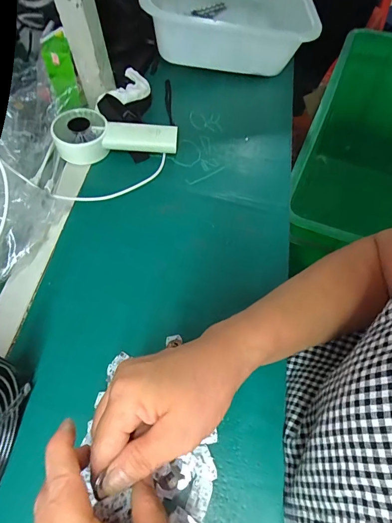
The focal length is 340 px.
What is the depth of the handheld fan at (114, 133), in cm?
50.9
